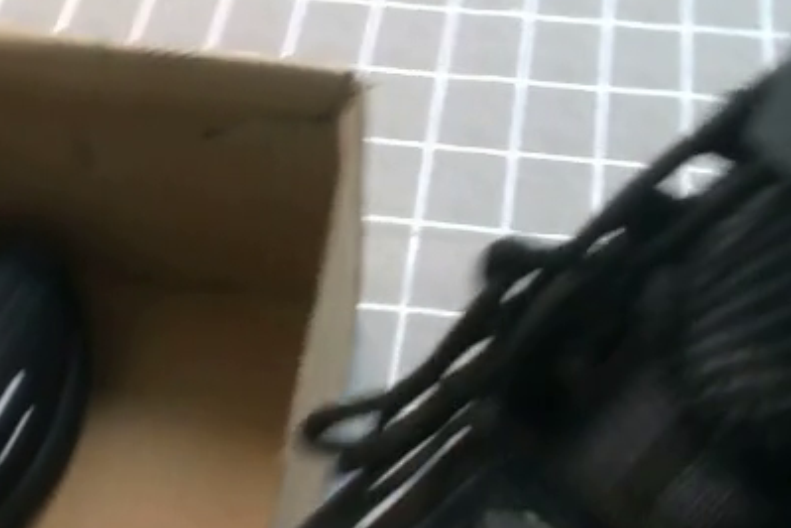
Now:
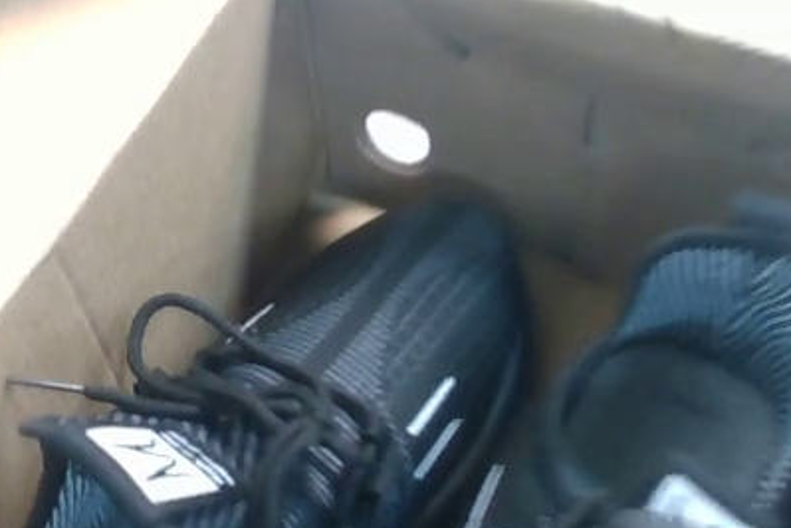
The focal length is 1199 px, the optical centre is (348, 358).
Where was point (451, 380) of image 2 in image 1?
[21, 373]
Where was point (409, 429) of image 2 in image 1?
out of view
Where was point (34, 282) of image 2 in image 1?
out of view
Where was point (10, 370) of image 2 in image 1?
out of view
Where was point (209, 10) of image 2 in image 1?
out of view
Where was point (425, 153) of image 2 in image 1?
out of view
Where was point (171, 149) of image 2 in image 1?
out of view
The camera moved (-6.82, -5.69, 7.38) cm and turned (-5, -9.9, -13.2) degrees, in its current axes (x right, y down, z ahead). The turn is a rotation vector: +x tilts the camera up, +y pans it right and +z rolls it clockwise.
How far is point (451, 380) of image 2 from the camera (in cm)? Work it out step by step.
Match in image 1: (21, 373)
Lens distortion: small
With the camera's turn undone = (21, 373) rotated by (5, 9.9, 13.2) degrees = (250, 220)
Shift in x = 250 - 451 = -201 px
Pixels from centre = 250 - 348 = -98 px
Depth = (focal length * move right - pixels from centre * move ahead) / shift = (1199 * (-6.82) - (-98) * 7.38) / (-201) = (-8177.18 - (-723.24)) / (-201) = -7453.94 / (-201) = 37.1 cm
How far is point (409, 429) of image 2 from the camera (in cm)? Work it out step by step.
Match in image 1: out of view, so can't triangulate
Depth ~ 35.8 cm
